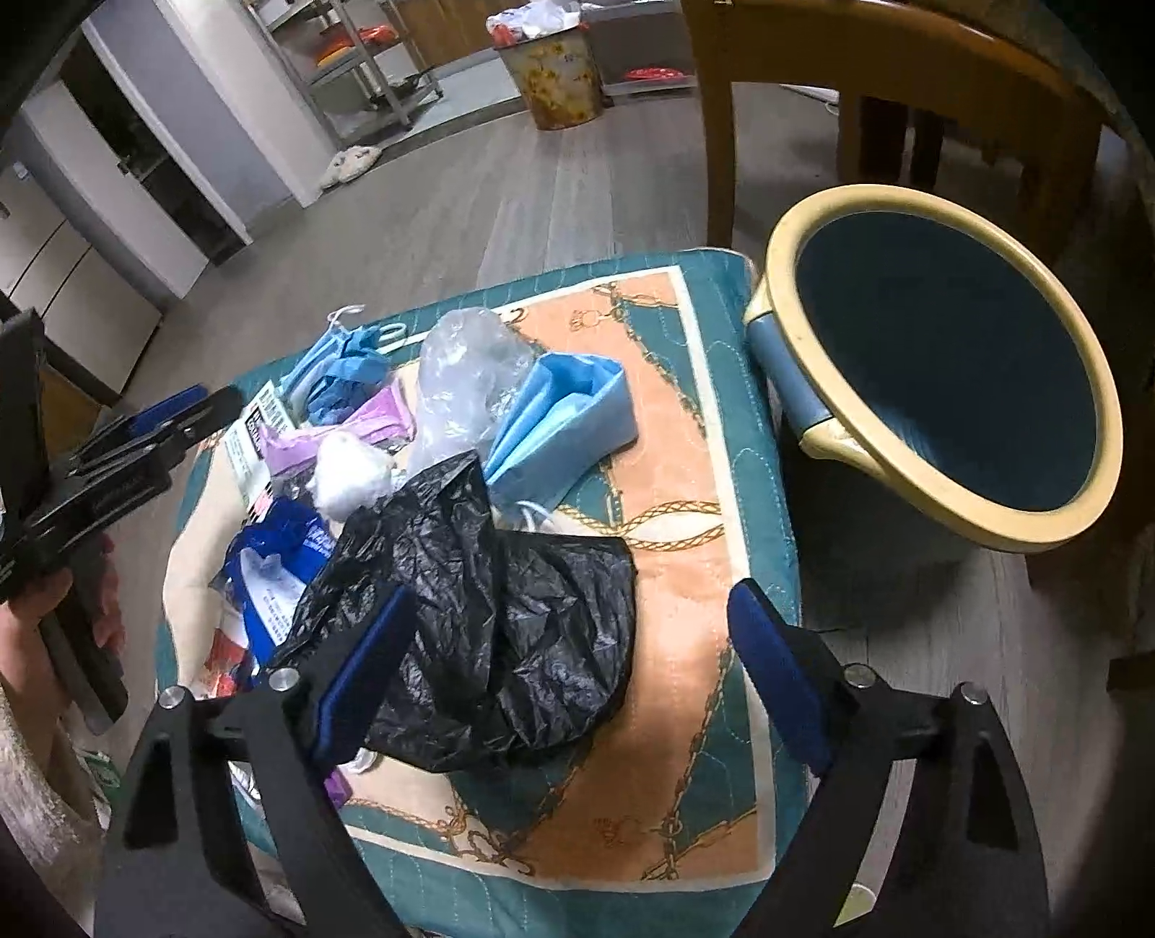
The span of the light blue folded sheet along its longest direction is 7.4 centimeters.
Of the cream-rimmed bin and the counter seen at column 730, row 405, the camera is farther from the counter.
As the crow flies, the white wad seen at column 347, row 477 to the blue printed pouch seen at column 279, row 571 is 8.6 centimeters.
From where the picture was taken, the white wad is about 18.2 centimeters away.
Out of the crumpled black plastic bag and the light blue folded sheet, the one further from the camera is the light blue folded sheet.
